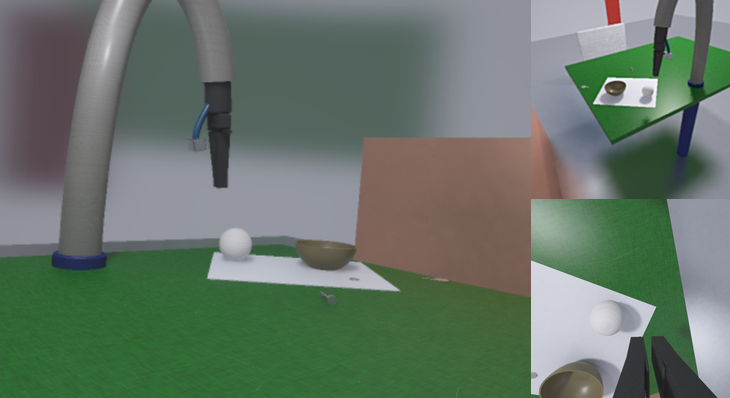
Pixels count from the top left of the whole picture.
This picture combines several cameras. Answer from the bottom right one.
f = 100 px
**Question:** Tell me how much farther the gripper must advance to line up with the coin. [mm]
**Answer:** 146

**Question:** How much further along its pointing direction must the tool tip go to reach the level of the bowl, in mm?
**Answer:** 155

**Question:** To get my fingers lined up with the coin, which way and how far do I move sideways, in mm?
**Answer:** 256 left

